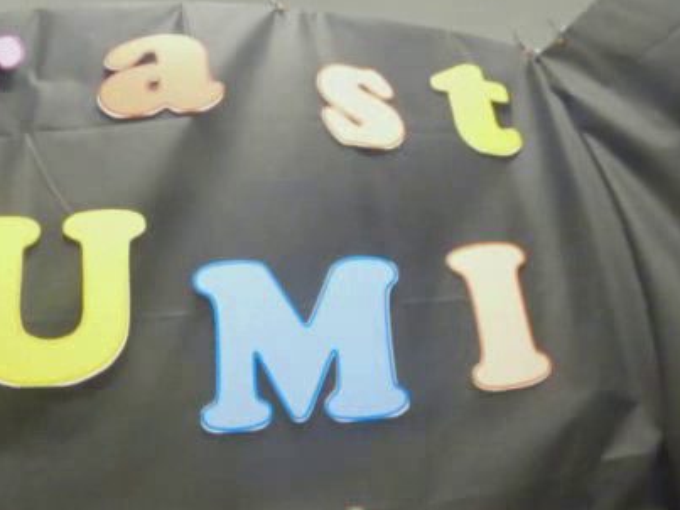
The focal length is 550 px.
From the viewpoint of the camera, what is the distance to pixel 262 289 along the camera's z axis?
3.070 ft

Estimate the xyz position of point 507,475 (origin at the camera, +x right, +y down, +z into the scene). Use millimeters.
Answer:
(351, 444, 926)

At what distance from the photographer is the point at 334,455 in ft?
2.850

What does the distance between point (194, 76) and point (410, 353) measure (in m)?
0.786

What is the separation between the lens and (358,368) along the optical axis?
93.6 cm

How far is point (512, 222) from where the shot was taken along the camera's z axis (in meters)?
1.177

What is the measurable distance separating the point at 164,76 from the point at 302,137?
336 millimetres

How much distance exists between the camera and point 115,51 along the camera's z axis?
108.5 centimetres

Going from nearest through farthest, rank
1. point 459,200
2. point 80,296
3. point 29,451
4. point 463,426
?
point 29,451, point 80,296, point 463,426, point 459,200

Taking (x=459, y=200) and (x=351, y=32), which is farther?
(x=351, y=32)

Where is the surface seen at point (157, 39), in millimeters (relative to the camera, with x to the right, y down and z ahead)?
(-379, -589, 1133)

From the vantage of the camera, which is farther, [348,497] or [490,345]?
[490,345]

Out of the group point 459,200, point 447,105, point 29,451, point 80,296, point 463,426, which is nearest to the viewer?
point 29,451

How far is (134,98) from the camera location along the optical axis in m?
1.033

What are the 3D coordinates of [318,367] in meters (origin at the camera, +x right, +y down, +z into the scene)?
(-0.034, 0.218, 0.917)

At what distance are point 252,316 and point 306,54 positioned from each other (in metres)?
0.756

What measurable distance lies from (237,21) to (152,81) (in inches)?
13.61

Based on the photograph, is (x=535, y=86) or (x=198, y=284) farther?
(x=535, y=86)

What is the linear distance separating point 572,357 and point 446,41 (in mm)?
1007

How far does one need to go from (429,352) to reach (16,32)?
1229mm

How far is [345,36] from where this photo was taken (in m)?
1.332

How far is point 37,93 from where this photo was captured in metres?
0.972

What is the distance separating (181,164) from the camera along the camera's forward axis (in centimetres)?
99.4
